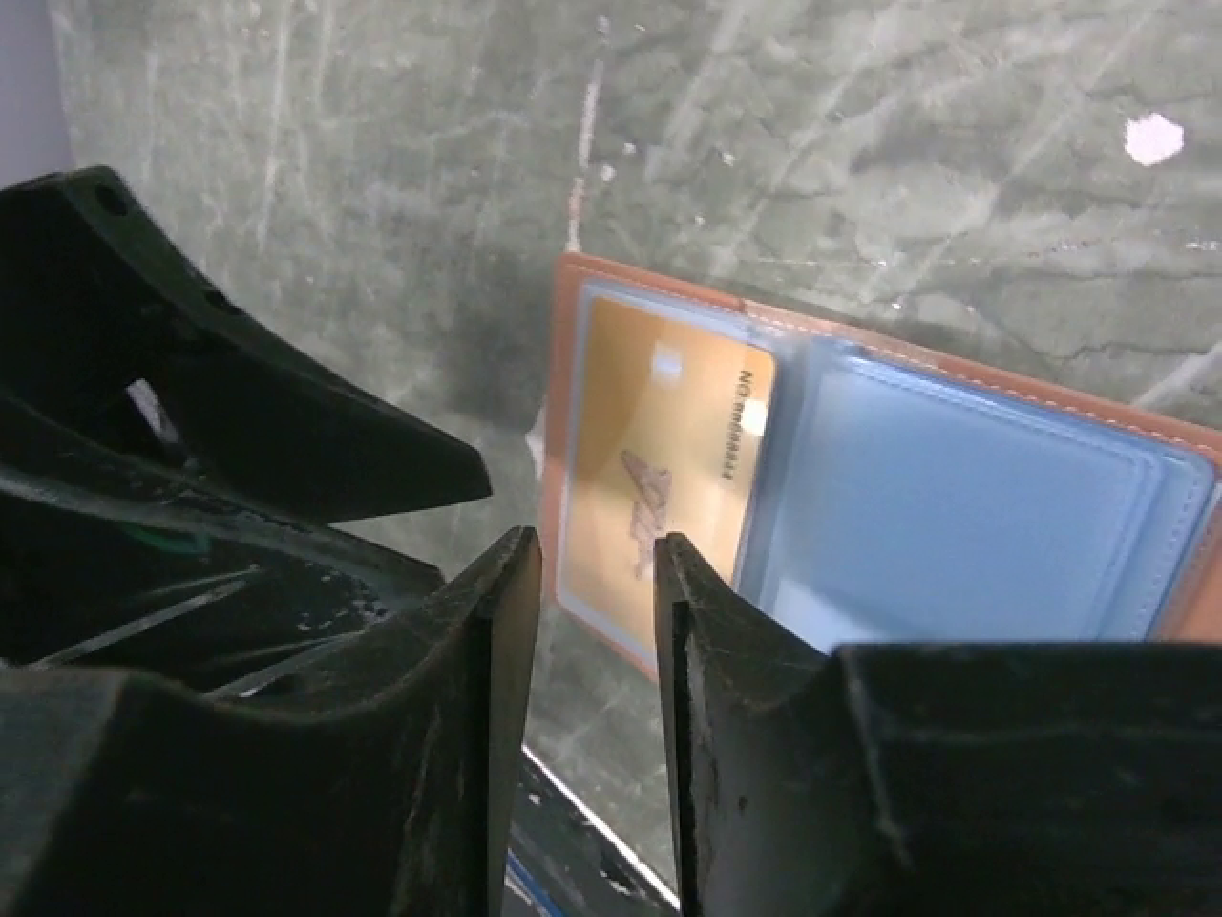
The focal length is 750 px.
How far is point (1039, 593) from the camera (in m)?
0.124
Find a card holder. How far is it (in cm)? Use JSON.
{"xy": [936, 507], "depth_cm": 13.3}
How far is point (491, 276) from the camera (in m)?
0.223
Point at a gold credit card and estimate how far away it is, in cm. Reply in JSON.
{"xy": [676, 396], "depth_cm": 16.9}
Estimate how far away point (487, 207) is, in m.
0.217
